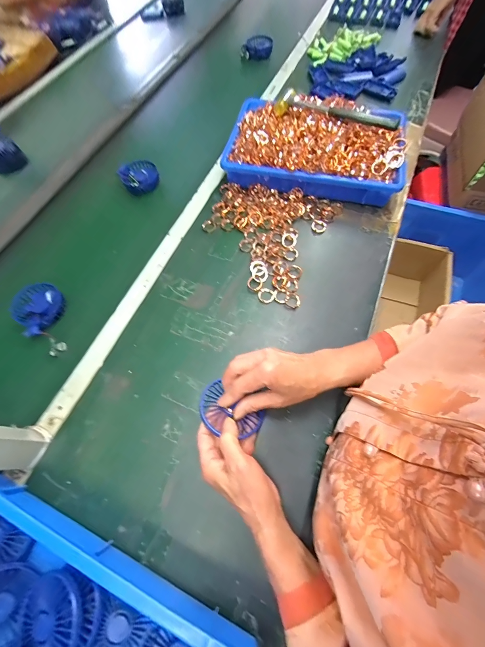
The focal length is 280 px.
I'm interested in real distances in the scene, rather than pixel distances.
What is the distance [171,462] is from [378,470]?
279mm

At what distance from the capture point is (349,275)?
532 mm

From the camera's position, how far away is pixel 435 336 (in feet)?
0.931

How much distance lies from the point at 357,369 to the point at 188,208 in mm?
480

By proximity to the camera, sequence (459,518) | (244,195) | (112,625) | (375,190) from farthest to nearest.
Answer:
(244,195) → (375,190) → (112,625) → (459,518)

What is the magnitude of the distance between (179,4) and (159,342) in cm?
140.3

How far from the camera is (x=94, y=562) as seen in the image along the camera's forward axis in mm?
303

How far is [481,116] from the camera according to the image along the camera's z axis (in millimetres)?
819

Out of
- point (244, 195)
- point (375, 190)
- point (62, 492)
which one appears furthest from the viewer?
point (244, 195)

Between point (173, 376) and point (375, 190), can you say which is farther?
point (375, 190)

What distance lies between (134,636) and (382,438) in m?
0.353

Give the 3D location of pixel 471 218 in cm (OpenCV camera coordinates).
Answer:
(62.0, -28.8, 76.4)

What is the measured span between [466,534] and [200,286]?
0.453 meters

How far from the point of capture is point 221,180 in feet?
1.959

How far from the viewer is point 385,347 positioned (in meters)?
0.372

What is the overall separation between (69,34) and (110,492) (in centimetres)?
148.0

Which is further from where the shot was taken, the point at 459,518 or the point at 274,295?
the point at 274,295

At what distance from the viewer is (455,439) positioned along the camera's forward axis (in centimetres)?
21.5

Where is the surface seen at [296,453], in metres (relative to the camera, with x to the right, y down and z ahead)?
(0.076, 0.185, 0.412)

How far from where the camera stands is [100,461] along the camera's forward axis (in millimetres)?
405

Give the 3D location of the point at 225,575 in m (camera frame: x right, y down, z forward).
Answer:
(-0.023, 0.311, 0.361)

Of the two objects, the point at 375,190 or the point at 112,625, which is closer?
the point at 112,625

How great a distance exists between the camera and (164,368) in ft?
1.519
